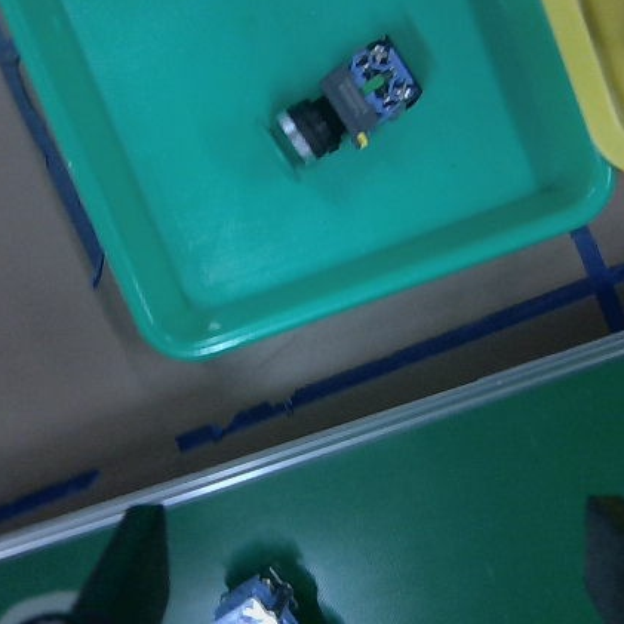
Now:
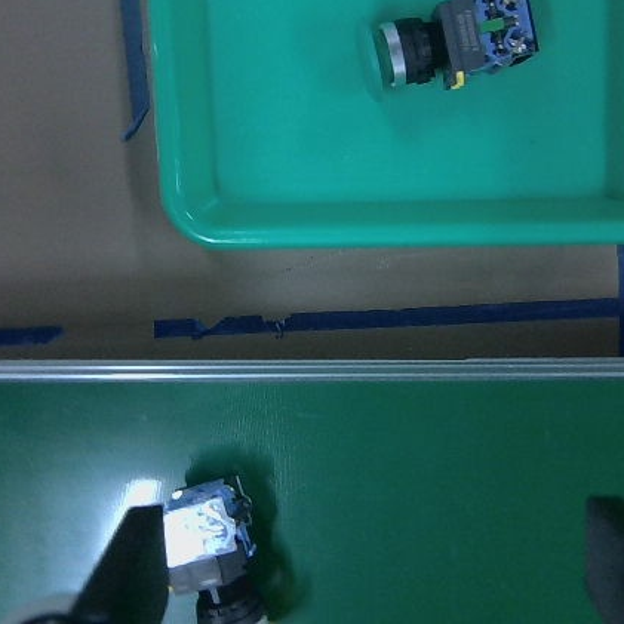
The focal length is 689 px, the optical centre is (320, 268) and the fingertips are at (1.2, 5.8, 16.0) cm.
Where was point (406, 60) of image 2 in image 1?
[308, 140]
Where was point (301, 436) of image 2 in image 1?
[316, 513]
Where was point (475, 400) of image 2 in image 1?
[470, 428]
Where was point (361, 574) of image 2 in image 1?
[412, 620]
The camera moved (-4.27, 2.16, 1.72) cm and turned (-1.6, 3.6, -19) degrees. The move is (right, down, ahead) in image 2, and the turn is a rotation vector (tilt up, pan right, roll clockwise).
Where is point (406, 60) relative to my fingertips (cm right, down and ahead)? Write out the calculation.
Match in image 1: (308, 140)
Lens distortion: small
Corrected for the turn = (308, 140) rotated by (1.6, -3.6, 19) degrees = (311, 116)
Parallax in x = 311 − 406 = -95 px
Pixels from centre = 311 − 320 = -9 px
Depth = (focal length × move right − pixels from centre × move ahead) ÷ parallax = (689 × (-4.27) − (-9) × 1.72) ÷ (-95) = (-2942.03 − (-15.48)) ÷ (-95) = -2926.55 ÷ (-95) = 30.8 cm
Right of the camera = (x − centre x) × depth ÷ focal length = (406 − 320) × 30.8 ÷ 689 = 3.8 cm
Down from the camera = (y − centre y) × depth ÷ focal length = (60 − 268) × 30.8 ÷ 689 = -9.3 cm
Offset = (right, down, depth) − fingertips = (3.8, -9.3, 30.8) − (1.2, 5.8, 16.0) = (2.6, -15.1, 14.8) cm
Between the fingers? no
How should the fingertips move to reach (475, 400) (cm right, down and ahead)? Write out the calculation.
Match in image 1: (470, 428)
Lens distortion: small
Corrected for the turn = (470, 428) rotated by (1.6, -3.6, 19) degrees = (369, 439)
Parallax in x = 369 − 475 = -106 px
Pixels from centre = 369 − 320 = 49 px
Depth = (focal length × move right − pixels from centre × move ahead) ÷ parallax = (689 × (-4.27) − 49 × 1.72) ÷ (-106) = (-2942.03 − 84.28) ÷ (-106) = -3026.31 ÷ (-106) = 28.6 cm
Right of the camera = (x − centre x) × depth ÷ focal length = (475 − 320) × 28.6 ÷ 689 = 6.4 cm
Down from the camera = (y − centre y) × depth ÷ focal length = (400 − 268) × 28.6 ÷ 689 = 5.5 cm
Offset = (right, down, depth) − fingertips = (6.4, 5.5, 28.6) − (1.2, 5.8, 16.0) = (5.2, -0.3, 12.6) cm
Between the fingers? no
